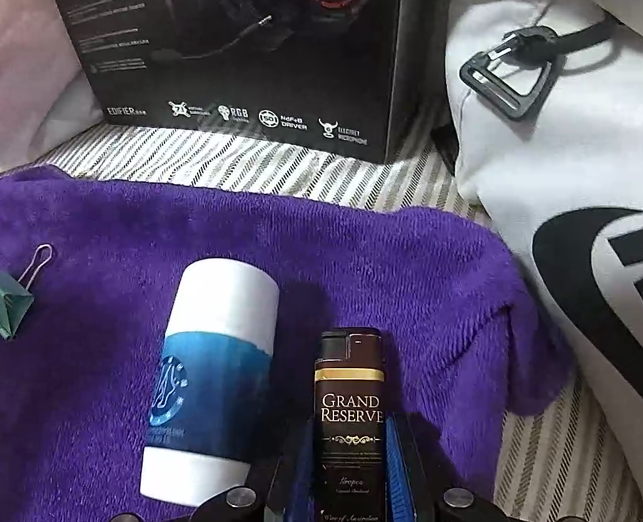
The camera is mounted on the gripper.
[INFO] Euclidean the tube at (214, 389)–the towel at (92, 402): 0.073 metres
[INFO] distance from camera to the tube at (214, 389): 0.099 metres
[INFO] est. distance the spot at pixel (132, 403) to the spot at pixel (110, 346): 0.029 metres
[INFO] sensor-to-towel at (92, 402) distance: 0.129 metres
